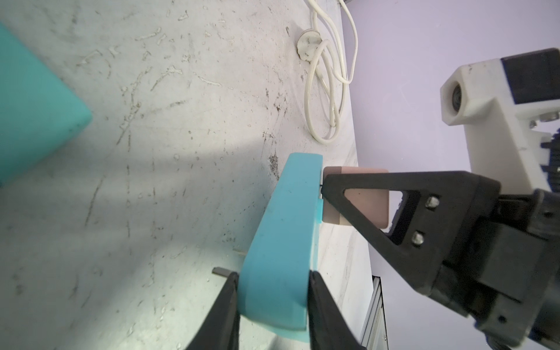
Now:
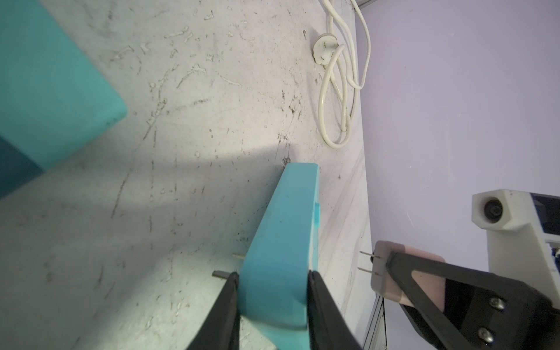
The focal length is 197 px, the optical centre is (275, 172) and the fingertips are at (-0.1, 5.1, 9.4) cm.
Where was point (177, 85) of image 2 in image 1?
[151, 87]
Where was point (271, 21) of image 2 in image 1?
[250, 19]
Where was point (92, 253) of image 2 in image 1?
[65, 262]
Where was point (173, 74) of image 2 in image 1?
[146, 77]
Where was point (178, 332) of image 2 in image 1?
[163, 337]
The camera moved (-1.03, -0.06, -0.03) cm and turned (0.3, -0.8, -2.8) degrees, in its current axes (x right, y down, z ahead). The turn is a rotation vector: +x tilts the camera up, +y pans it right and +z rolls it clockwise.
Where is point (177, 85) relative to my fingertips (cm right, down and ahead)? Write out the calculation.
Same point in image 1: (151, 87)
Lens distortion: small
Without the rotation = (151, 87) rotated by (-0.3, 0.8, 2.8) degrees = (159, 83)
Parallax in x = 159 - 177 = -18 px
Pixels from centre = 159 - 275 = -116 px
Depth = (focal length * move right - pixels from centre * move ahead) / parallax = (197 * (-1.03) - (-116) * (-0.03)) / (-18) = (-202.91 - 3.48) / (-18) = -206.39 / (-18) = 11.5 cm
Right of the camera ≈ -5.8 cm
Down from the camera ≈ -4.7 cm
From the fingertips = (right, down, depth) - fingertips = (-5.8, -4.7, 11.5) - (-0.1, 5.1, 9.4) = (-5.7, -9.8, 2.1) cm
Would closing now pinch that exact spot? no
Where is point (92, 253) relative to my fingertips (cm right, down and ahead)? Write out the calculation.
Same point in image 1: (65, 262)
Lens distortion: small
Without the rotation = (65, 262) rotated by (-0.3, 0.8, 2.8) degrees = (66, 252)
Parallax in x = 66 - 92 = -26 px
Pixels from centre = 66 - 275 = -209 px
Depth = (focal length * move right - pixels from centre * move ahead) / parallax = (197 * (-1.03) - (-209) * (-0.03)) / (-26) = (-202.91 - 6.27) / (-26) = -209.18 / (-26) = 8.0 cm
Right of the camera ≈ -7.5 cm
Down from the camera ≈ 3.1 cm
From the fingertips = (right, down, depth) - fingertips = (-7.5, 3.1, 8.0) - (-0.1, 5.1, 9.4) = (-7.4, -2.0, -1.4) cm
Would closing now pinch that exact spot? no
